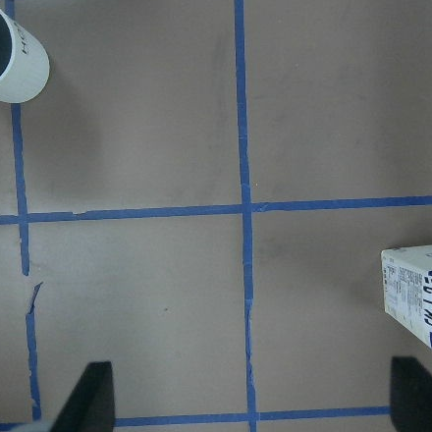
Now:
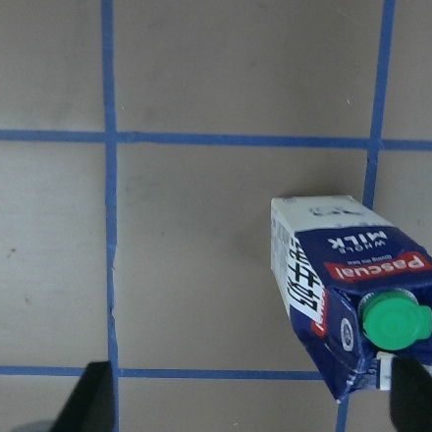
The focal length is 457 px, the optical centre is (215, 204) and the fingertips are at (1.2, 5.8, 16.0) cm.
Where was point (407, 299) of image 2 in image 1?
out of view
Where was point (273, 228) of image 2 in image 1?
[389, 274]
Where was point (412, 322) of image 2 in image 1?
out of view
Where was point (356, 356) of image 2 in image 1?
out of view
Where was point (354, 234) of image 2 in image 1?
out of view
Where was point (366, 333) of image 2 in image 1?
out of view
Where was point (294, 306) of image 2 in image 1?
out of view
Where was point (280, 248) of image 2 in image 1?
[407, 289]
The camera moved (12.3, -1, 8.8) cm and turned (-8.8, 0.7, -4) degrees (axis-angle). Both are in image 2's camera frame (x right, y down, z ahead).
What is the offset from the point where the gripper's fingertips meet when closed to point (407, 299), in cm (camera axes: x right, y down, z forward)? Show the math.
Match in image 1: out of view, so can't triangulate
Depth by eye ≈ 24.0 cm
Right of the camera = (x − centre x) × depth ÷ focal length = (407 − 215) × 24.0 ÷ 457 = 10.1 cm
Down from the camera = (y − centre y) × depth ÷ focal length = (299 − 204) × 24.0 ÷ 457 = 5.0 cm
From the fingertips = (right, down, depth) − fingertips = (10.1, 5.0, 24.0) − (1.2, 5.8, 16.0) = (8.9, -0.8, 8.0) cm
Between the fingers? no
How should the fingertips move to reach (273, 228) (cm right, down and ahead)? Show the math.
Match in image 1: (389, 274)
Lens distortion: small
With the camera's turn undone = (389, 274) rotated by (8.8, -0.7, 4) degrees = (378, 215)
Parallax in x = 378 − 273 = 105 px
Pixels from centre = 378 − 215 = 163 px
Depth = (focal length × move right − pixels from centre × move ahead) ÷ parallax = (457 × 12.3 − 163 × 8.8) ÷ 105 = (5621.1 − 1434.4) ÷ 105 = 4186.7 ÷ 105 = 39.9 cm
Right of the camera = (x − centre x) × depth ÷ focal length = (273 − 215) × 39.9 ÷ 457 = 5.1 cm
Down from the camera = (y − centre y) × depth ÷ focal length = (228 − 204) × 39.9 ÷ 457 = 2.1 cm
From the fingertips = (right, down, depth) − fingertips = (5.1, 2.1, 39.9) − (1.2, 5.8, 16.0) = (3.9, -3.7, 23.9) cm
Between the fingers? no
